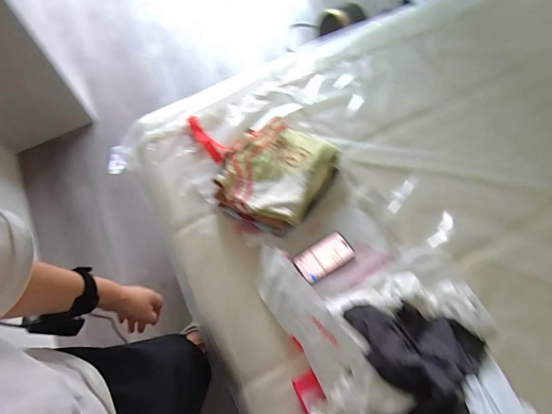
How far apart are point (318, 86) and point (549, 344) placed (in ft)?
3.12

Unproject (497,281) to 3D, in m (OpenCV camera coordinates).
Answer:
(0.556, 0.187, 0.909)

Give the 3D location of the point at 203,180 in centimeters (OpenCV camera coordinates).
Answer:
(-20.4, -7.5, 102.4)

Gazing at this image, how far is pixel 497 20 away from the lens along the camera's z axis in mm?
1340

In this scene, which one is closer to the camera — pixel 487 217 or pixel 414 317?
pixel 414 317

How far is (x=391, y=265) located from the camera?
93.4 cm

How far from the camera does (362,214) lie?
989 mm

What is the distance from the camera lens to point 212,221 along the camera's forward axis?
3.215 ft

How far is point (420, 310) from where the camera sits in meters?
0.85

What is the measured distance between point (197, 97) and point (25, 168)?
102.4 cm

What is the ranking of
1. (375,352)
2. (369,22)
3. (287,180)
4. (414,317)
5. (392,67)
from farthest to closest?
(369,22) > (392,67) > (287,180) > (414,317) > (375,352)

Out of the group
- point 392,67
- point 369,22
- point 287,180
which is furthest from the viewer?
point 369,22

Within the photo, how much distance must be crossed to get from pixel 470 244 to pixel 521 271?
139 mm

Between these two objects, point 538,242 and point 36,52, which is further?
point 36,52

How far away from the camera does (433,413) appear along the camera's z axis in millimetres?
687

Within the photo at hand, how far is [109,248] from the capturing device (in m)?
1.48

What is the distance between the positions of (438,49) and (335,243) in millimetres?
884

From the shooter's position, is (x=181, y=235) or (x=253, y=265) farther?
(x=181, y=235)

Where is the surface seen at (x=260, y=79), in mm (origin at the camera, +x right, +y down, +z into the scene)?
(-52, -432, 1235)

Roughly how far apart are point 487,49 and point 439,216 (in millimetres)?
740

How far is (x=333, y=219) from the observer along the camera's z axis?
0.98m

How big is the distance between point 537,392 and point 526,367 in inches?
1.92

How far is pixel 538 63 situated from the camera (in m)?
1.22
